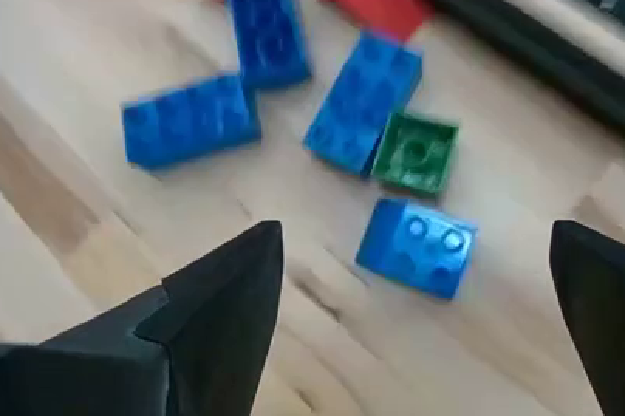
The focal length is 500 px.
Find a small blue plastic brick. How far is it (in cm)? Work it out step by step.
Position in the image: (416, 246)
Opposite edges: (368, 227), (466, 265)
Apparent size = sqrt((466 - 368)^2 + (265 - 227)^2) = 105 px
Physical size: about 4.5 cm
Distance from the camera = focal length * physical size / apparent size = 500 * 4.5 / 105 = 21.4 cm
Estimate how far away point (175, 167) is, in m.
0.255
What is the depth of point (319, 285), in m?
0.229
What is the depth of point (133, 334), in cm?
6.0
